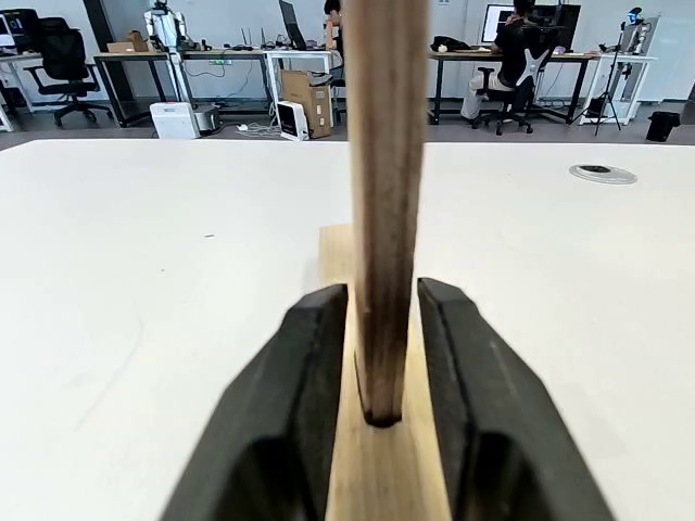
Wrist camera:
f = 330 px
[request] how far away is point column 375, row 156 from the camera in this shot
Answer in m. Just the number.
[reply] 0.06
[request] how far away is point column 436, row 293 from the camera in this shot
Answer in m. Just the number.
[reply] 0.08
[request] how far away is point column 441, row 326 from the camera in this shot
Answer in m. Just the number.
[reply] 0.07
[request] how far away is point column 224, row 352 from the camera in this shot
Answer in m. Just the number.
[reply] 0.15
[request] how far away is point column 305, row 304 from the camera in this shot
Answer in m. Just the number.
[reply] 0.08
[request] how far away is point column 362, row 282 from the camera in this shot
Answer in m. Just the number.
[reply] 0.08
